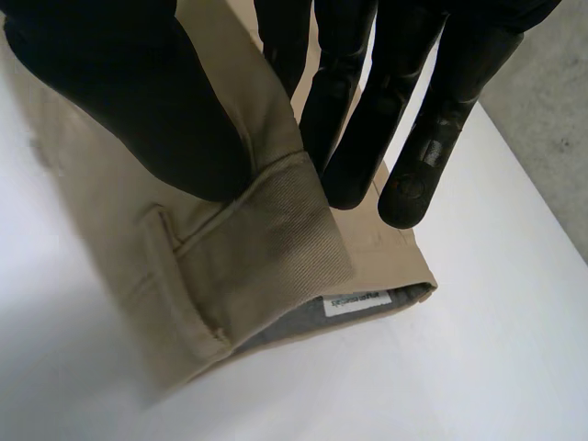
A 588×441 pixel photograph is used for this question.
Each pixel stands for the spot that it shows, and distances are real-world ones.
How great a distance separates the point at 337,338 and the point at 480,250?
0.274 meters

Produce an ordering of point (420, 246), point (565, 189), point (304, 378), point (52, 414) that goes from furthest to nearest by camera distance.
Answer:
point (565, 189) → point (420, 246) → point (304, 378) → point (52, 414)

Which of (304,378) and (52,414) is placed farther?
(304,378)

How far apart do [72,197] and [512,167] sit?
2.278 ft

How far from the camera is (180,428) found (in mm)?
193

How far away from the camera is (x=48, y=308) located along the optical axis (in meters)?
0.187

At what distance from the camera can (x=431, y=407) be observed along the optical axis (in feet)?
0.958

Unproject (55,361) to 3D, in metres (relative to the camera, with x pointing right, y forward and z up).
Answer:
(-0.118, 0.179, -0.072)

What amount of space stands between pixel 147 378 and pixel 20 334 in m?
0.065

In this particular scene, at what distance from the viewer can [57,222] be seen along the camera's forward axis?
0.204 meters

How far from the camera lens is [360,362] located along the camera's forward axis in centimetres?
27.3

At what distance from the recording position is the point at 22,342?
176 millimetres

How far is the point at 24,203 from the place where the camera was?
0.200 meters

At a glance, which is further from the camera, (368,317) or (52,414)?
(368,317)

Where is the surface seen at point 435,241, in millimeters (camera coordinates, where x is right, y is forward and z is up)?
(162, 404, -26)

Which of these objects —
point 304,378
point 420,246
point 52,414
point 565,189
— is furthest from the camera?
point 565,189

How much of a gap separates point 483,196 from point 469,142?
113mm

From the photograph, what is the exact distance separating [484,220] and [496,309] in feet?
0.447

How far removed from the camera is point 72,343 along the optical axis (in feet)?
0.607

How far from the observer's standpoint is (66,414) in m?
0.173

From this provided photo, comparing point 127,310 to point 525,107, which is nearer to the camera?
point 127,310

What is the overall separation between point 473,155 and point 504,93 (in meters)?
0.208

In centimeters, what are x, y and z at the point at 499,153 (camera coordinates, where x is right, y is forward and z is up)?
(37.6, 64.8, 11.5)
